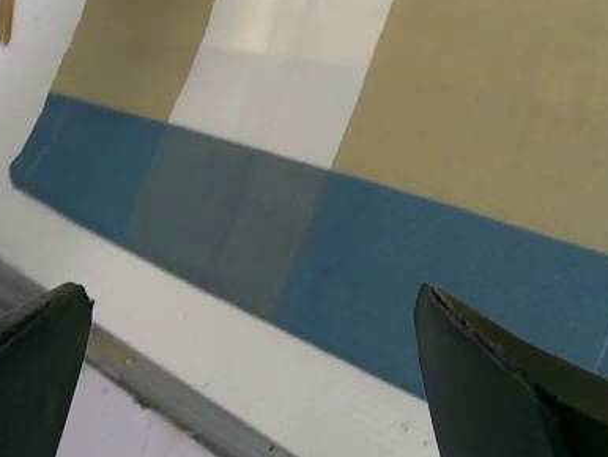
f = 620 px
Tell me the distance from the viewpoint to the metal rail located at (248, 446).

About 0.354m from the camera.

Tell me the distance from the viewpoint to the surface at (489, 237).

About 0.304m from the camera.

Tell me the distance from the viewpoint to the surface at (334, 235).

About 0.348m from the camera.

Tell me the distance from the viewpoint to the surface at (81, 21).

About 0.515m from the camera.

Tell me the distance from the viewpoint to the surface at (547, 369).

About 0.094m from the camera.

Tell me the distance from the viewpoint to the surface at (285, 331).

About 0.353m from the camera.

